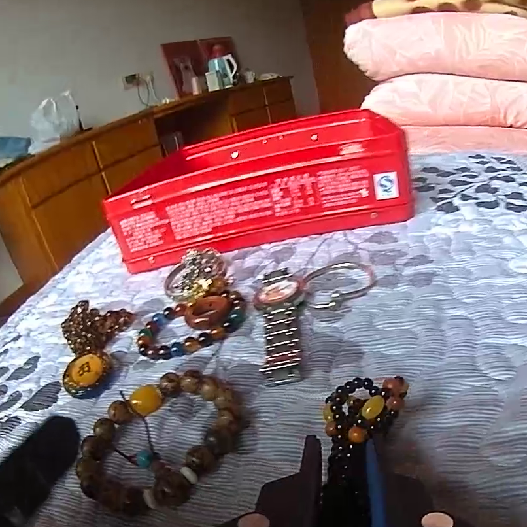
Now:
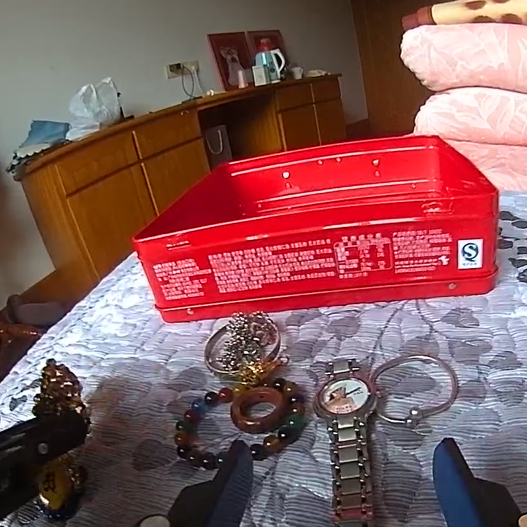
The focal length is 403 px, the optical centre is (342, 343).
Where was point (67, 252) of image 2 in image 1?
[33, 264]
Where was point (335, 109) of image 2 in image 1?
[288, 110]
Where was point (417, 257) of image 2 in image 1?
[340, 192]
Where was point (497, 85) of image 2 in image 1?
[435, 70]
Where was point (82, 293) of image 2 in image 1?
hidden
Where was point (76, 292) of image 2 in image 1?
hidden
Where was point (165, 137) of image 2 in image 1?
[123, 146]
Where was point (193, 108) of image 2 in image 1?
[150, 116]
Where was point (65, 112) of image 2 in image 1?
[26, 126]
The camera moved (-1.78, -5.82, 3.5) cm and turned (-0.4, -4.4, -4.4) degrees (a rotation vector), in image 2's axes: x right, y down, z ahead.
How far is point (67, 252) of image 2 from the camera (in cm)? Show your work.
In image 1: (33, 264)
Lens distortion: too large to triangulate
Depth ≈ 139.7 cm
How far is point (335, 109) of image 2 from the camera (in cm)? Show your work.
In image 1: (288, 110)
Lens distortion: too large to triangulate
Depth ≈ 259.7 cm
